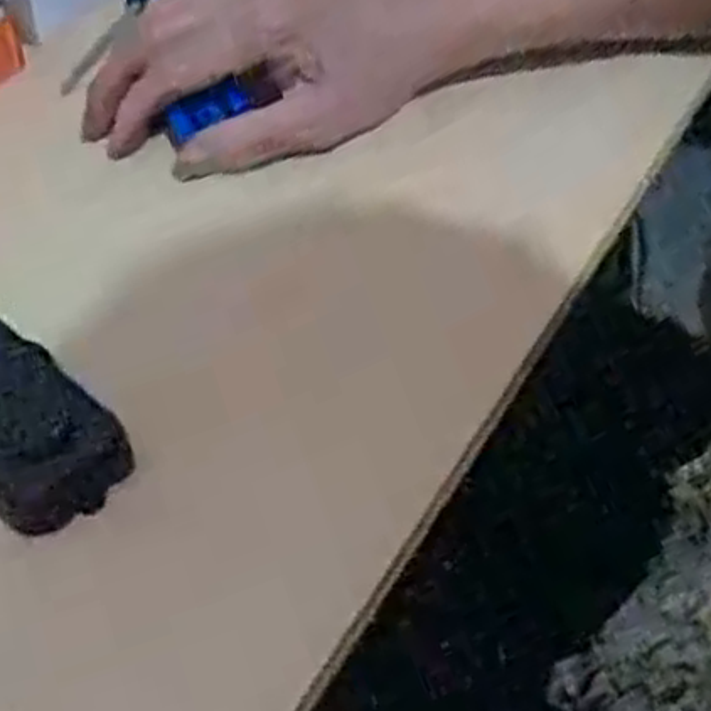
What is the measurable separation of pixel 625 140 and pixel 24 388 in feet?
0.97

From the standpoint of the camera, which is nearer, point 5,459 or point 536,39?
point 5,459

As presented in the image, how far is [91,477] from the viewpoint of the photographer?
40.4 centimetres

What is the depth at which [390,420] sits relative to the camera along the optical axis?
548 millimetres

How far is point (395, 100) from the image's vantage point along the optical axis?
524mm

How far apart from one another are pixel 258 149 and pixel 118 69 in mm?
71

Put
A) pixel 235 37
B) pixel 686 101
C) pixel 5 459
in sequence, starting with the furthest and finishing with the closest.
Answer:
pixel 686 101 → pixel 235 37 → pixel 5 459

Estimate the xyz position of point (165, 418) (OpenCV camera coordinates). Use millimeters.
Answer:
(-83, 28, 508)

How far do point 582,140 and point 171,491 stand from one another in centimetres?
24.2

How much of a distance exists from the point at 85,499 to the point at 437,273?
20.7 cm

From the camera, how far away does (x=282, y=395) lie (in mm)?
527

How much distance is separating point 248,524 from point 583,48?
265 millimetres

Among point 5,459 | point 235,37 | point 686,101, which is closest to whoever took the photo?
point 5,459

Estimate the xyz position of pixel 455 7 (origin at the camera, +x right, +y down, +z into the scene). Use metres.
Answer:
(0.045, -0.157, 0.527)

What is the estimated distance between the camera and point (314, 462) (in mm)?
541

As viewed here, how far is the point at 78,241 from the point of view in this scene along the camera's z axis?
498 millimetres

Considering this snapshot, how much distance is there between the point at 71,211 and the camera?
50.7 cm

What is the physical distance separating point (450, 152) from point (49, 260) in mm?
184

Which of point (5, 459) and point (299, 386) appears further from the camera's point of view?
point (299, 386)

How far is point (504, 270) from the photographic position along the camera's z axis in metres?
0.55

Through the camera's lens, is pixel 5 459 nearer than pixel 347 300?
Yes

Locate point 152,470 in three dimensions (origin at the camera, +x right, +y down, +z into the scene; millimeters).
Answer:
(-89, 51, 513)

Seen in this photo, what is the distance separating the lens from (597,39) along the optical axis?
54.1 cm
